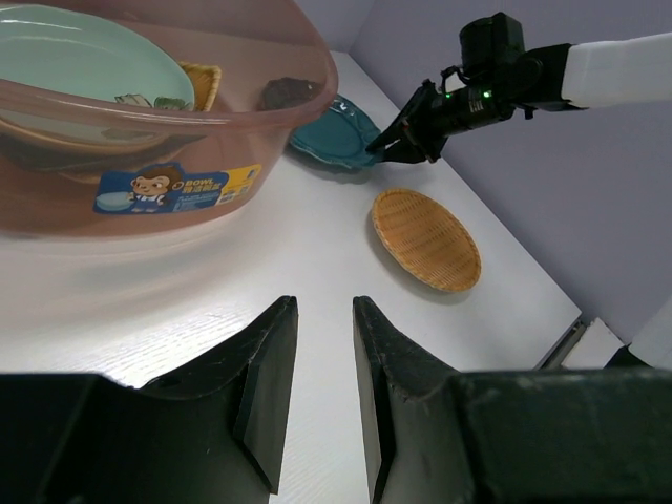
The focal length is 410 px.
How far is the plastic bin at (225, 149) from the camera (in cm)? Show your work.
Physical size ≈ 19.5 cm
Edges: (47, 118), (316, 118)
Size in pixels = 316 − 47 = 269 px
Distance = focal length × physical size / size in pixels = 410 × 19.5 / 269 = 29.7 cm
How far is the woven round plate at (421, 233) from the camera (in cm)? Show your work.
Physical size ≈ 17.6 cm
Edges: (381, 194), (473, 286)
Size in pixels = √((473 − 381)² + (286 − 194)²) = 130 px
Distance = focal length × physical size / size in pixels = 410 × 17.6 / 130 = 55.5 cm
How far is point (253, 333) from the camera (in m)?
0.104
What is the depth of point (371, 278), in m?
0.490
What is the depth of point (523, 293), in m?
0.635
